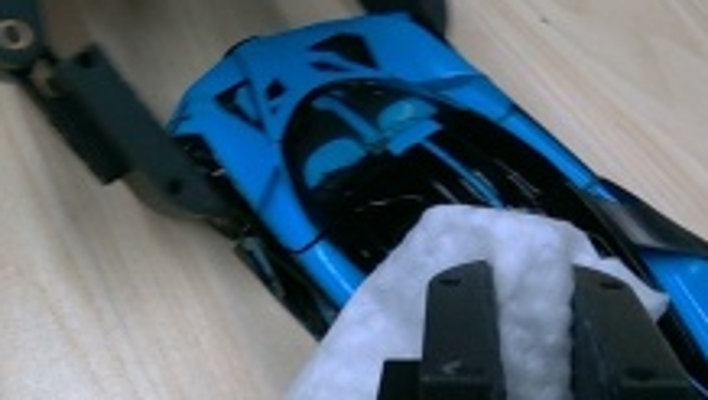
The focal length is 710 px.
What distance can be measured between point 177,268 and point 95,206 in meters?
0.026

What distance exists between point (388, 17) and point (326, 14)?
4.2cm

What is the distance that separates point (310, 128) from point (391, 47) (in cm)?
3.0

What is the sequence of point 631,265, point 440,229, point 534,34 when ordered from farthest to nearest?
1. point 534,34
2. point 631,265
3. point 440,229

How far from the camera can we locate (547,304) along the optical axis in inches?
3.24

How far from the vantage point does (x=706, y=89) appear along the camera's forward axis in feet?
0.626

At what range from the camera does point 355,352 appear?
0.089 metres

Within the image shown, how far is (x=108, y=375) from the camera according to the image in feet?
0.478

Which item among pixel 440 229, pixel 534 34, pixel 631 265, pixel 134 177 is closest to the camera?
pixel 440 229

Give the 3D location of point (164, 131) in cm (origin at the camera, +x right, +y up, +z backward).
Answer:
(-3.5, 1.3, -14.2)

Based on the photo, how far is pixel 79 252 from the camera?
164mm

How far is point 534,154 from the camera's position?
144 millimetres

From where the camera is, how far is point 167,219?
16.8 cm

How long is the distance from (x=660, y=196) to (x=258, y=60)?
102 mm

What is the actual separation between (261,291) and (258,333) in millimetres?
10

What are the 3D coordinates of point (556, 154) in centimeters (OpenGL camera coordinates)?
(4.2, 1.0, -14.5)

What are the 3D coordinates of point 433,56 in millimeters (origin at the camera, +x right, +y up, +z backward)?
(19, 32, -163)

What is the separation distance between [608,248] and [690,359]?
0.029 m

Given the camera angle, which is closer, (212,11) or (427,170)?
(427,170)

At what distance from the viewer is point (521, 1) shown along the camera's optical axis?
0.214m

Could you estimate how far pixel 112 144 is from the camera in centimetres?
14.2

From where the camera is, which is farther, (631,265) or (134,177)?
(134,177)

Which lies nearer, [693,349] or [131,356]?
[693,349]
